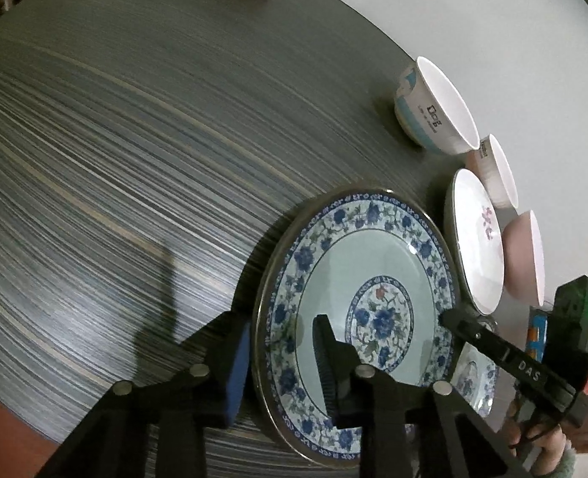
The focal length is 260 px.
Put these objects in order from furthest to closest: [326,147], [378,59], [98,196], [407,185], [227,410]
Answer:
[378,59], [407,185], [326,147], [98,196], [227,410]

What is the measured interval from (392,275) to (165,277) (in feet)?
0.47

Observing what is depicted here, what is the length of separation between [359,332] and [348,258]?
4.7cm

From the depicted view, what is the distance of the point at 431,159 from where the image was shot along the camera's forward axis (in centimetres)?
27.5

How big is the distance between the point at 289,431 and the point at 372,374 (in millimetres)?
70

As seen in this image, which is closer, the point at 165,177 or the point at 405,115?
the point at 165,177

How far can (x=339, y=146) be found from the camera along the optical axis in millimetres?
204

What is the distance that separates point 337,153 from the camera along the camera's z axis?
0.661ft

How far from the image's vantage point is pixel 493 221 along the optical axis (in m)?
0.29

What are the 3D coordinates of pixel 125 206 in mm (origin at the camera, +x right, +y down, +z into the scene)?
(-92, -19, 121)

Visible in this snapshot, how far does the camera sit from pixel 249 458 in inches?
4.87

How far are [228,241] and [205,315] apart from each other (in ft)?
0.14

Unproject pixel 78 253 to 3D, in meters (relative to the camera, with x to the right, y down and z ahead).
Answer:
(-0.115, 0.006, 0.104)

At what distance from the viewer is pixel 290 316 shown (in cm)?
12.8

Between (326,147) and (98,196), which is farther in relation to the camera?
(326,147)

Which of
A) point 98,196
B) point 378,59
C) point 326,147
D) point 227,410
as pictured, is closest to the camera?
point 227,410

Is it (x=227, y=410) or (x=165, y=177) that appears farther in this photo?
(x=165, y=177)

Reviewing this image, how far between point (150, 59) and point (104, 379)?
8.56 inches

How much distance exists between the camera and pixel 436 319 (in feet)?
0.60

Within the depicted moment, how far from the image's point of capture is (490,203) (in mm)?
284

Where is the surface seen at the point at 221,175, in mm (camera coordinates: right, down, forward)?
(-45, -40, 155)

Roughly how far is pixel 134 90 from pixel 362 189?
16.9 centimetres

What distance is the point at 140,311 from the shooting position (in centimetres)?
11.5
